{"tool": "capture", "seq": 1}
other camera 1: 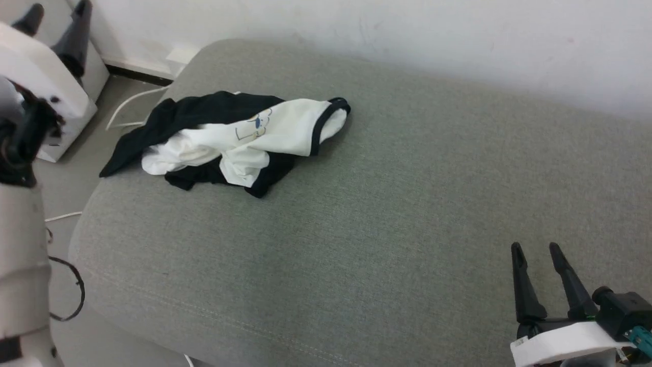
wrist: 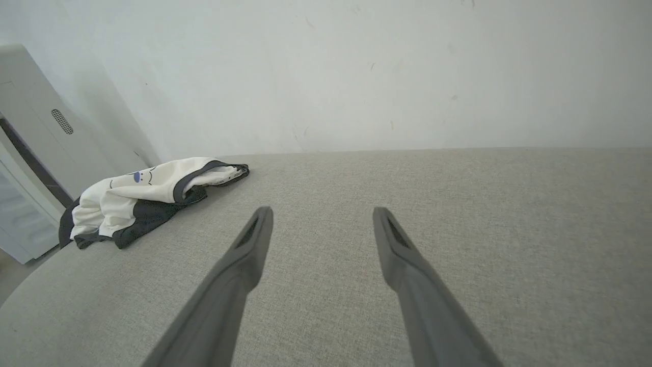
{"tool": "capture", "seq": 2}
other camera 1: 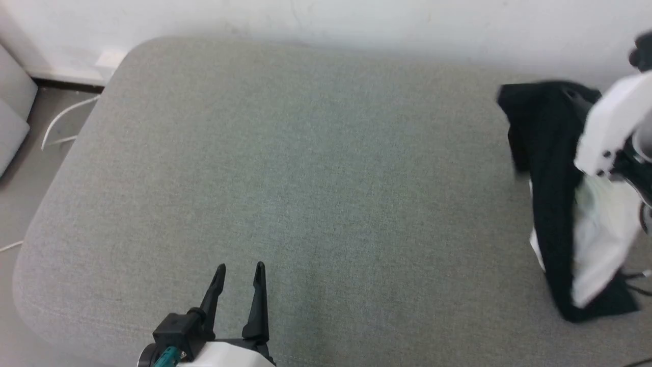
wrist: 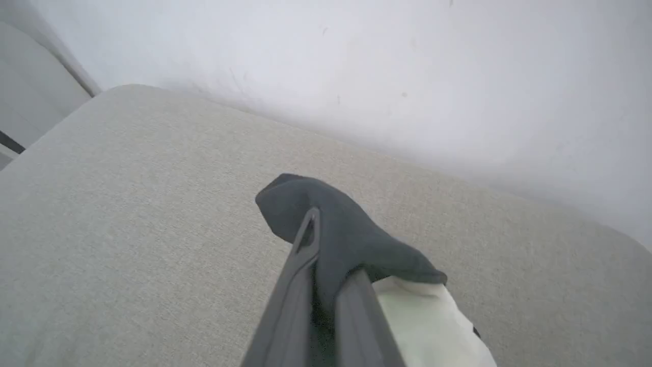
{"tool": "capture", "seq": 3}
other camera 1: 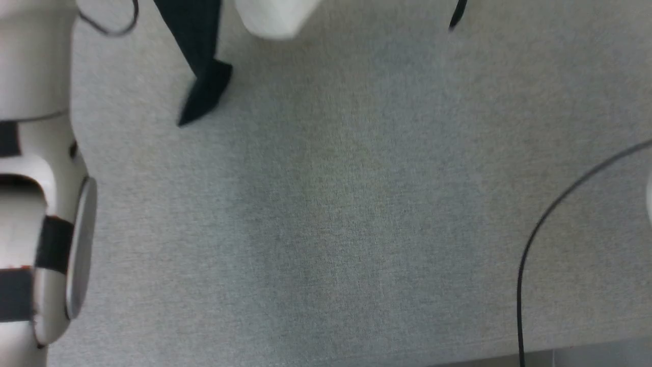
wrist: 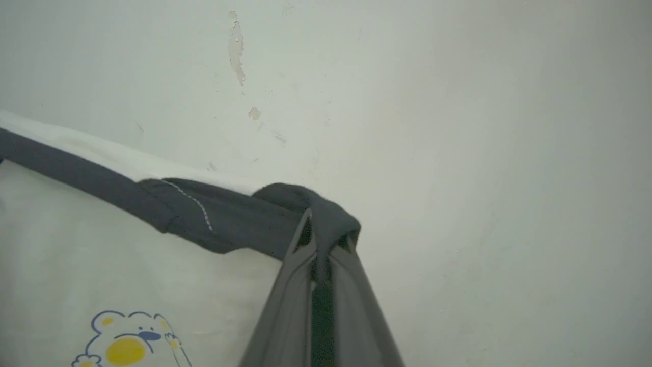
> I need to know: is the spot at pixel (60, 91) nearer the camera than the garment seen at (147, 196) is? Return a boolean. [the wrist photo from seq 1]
false
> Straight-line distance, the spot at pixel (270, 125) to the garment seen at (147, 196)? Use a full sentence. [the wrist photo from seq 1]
The vector from the spot at pixel (270, 125) to the garment seen at (147, 196) has a length of 0.410 meters.
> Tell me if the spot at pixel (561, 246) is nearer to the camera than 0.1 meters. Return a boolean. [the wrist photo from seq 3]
false
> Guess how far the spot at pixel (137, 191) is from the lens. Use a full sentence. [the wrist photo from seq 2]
The distance between the lens and the spot at pixel (137, 191) is 0.369 meters.
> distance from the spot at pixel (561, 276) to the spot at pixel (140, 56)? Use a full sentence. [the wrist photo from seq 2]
The Euclidean distance from the spot at pixel (561, 276) to the spot at pixel (140, 56) measures 0.994 meters.
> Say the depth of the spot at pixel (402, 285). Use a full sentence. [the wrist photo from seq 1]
The spot at pixel (402, 285) sits 0.079 meters from the camera.
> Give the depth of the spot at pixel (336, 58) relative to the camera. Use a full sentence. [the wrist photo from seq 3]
The distance between the lens and the spot at pixel (336, 58) is 0.306 meters.
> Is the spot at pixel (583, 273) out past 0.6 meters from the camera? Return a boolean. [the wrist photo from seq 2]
false
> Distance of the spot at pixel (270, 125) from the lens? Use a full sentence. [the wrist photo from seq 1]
The spot at pixel (270, 125) is at a depth of 0.711 meters.
